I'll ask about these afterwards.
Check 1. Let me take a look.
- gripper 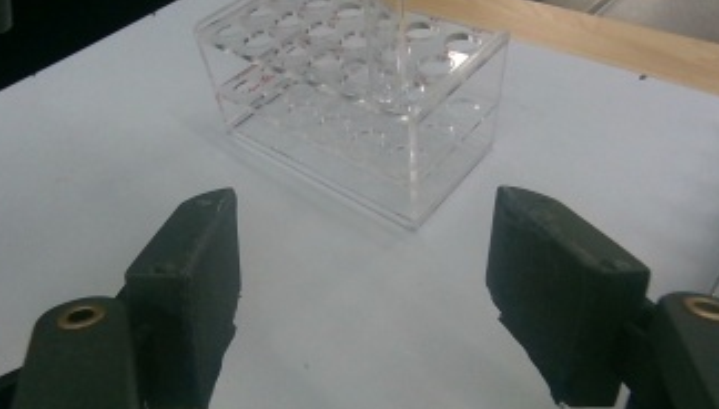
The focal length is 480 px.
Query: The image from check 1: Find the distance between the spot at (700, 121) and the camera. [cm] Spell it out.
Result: Thirty centimetres.
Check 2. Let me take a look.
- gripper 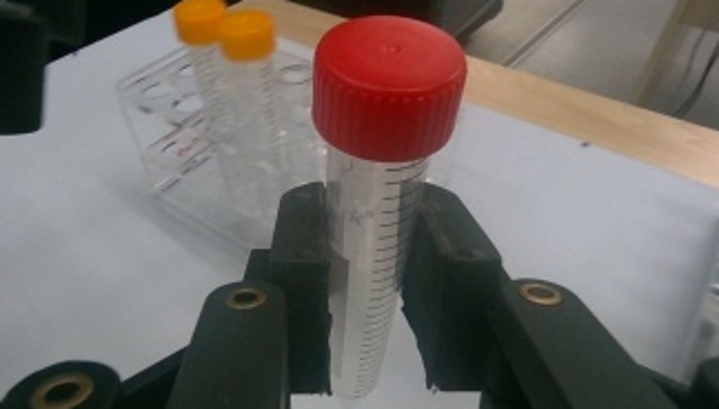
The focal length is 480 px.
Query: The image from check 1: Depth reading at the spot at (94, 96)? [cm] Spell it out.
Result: Thirty-seven centimetres.
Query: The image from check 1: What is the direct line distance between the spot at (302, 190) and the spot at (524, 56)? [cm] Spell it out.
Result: Twenty centimetres.
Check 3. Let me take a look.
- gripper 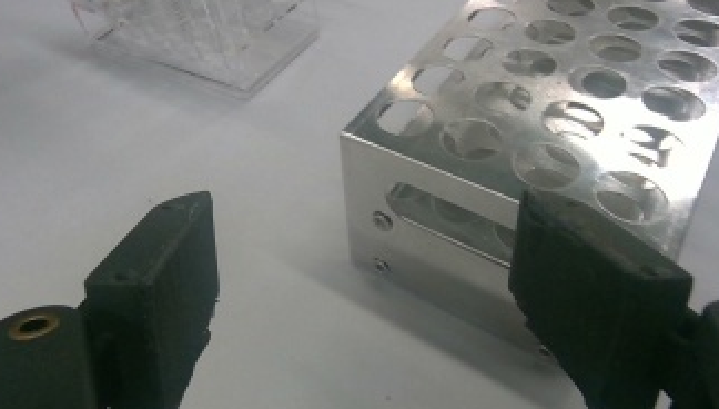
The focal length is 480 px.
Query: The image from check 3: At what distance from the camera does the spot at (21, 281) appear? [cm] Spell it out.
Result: Twenty-two centimetres.
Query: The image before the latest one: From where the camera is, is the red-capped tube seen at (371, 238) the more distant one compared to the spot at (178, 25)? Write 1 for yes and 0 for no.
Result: 0
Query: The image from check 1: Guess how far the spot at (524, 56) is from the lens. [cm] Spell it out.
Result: Thirty-six centimetres.
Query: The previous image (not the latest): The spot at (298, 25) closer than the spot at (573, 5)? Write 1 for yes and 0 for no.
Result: 1
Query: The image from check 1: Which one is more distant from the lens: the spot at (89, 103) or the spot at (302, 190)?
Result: The spot at (89, 103).
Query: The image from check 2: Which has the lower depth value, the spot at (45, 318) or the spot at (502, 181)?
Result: The spot at (45, 318).
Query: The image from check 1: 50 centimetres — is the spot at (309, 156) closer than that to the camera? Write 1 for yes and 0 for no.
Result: 1
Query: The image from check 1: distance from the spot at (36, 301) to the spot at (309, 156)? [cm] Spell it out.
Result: Seventeen centimetres.
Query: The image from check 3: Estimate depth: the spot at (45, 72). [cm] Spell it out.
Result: Thirty-three centimetres.
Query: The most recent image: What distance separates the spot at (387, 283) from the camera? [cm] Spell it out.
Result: Twenty-one centimetres.
